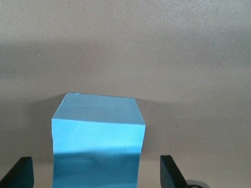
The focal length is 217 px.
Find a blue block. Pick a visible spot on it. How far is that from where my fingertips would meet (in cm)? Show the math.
Where the fingertips would meet: pixel (97, 160), depth: about 16.4 cm
Blue block: pixel (97, 148), depth: about 13.6 cm
Forward = object depth - fingertip depth = 13.6 - 16.4 = -2.8 cm
Right of the fingertips: about 0.2 cm
Down from the fingertips: about -1.8 cm
Distance = sqrt(forward^2 + right^2 + down^2) = sqrt((-2.8)^2 + 0.2^2 + (-1.8)^2) = 3.3 cm
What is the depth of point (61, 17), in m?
0.178
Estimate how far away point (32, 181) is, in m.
0.147
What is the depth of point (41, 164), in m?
0.210
